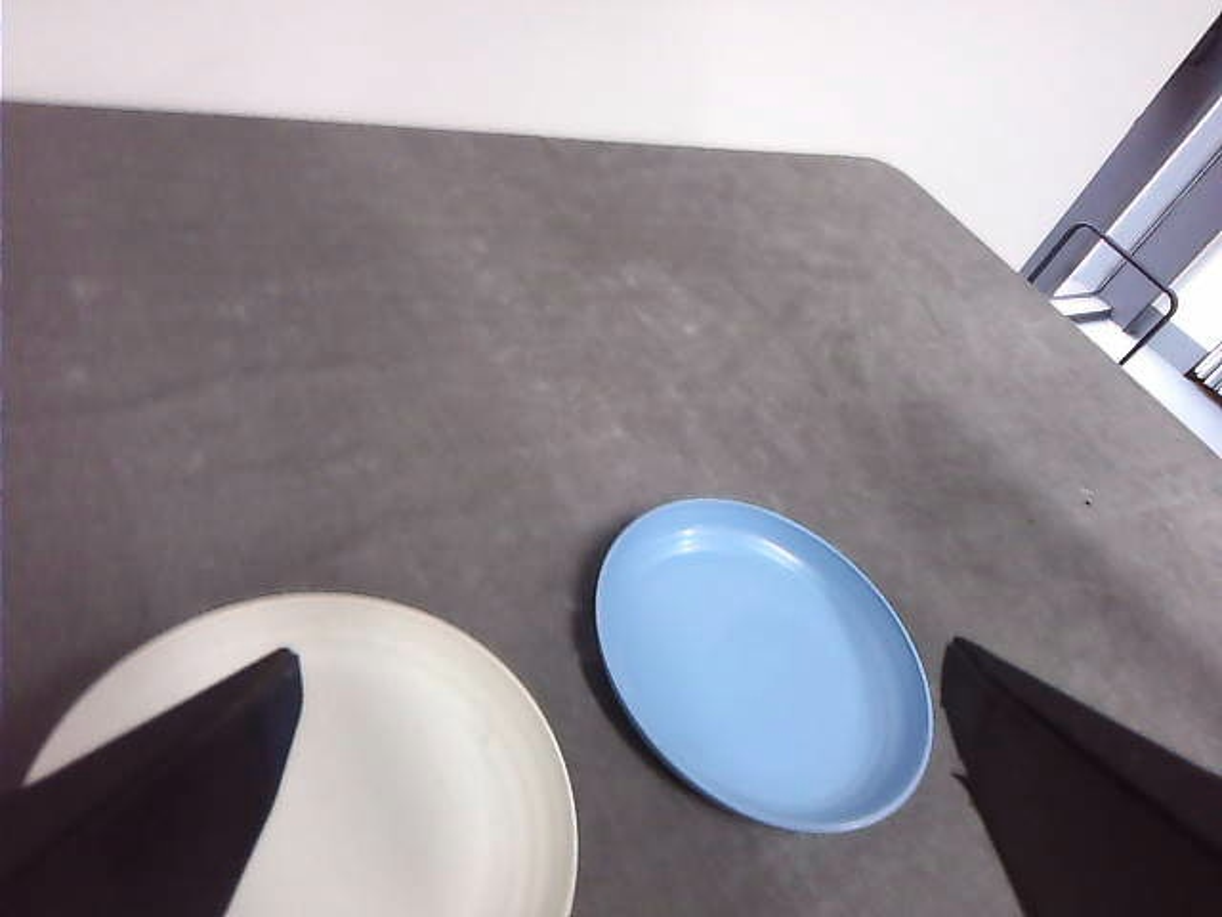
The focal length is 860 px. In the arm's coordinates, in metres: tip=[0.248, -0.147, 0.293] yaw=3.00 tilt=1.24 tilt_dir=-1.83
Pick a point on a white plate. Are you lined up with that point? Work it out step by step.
White plate: at (403, 767)
Spot straight below the gripper: below the image
Gap right in the image ≈ -0.013 m
Gap up in the image ≈ 0.127 m
Image right, in the arm's axes = (cos(yaw), sin(yaw)) = (cos(3.00), sin(3.00)) = (-0.990, 0.141)
Image up, in the arm's axes = (-sin(yaw), cos(yaw)) = (-0.141, -0.990)
Move = gap right · image right + gap up · image up = -0.013 · (-0.990, 0.141) + 0.127 · (-0.141, -0.990) = (-0.005, -0.128) m
Goal = tip + move = (0.248, -0.147) + (-0.005, -0.128) = (0.243, -0.275) m
Length of the move = √((-0.005)² + (-0.128)²) = 0.128 m
Lined up (within 0.02 m)? 0.128 ≥ 0.02, so no
